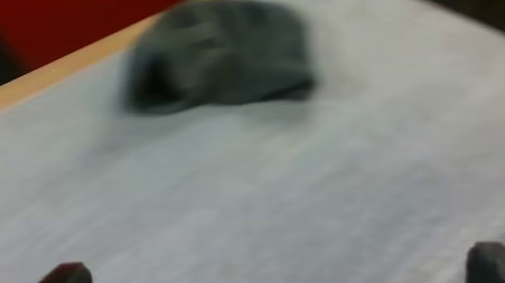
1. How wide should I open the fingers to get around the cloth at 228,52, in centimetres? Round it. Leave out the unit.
17
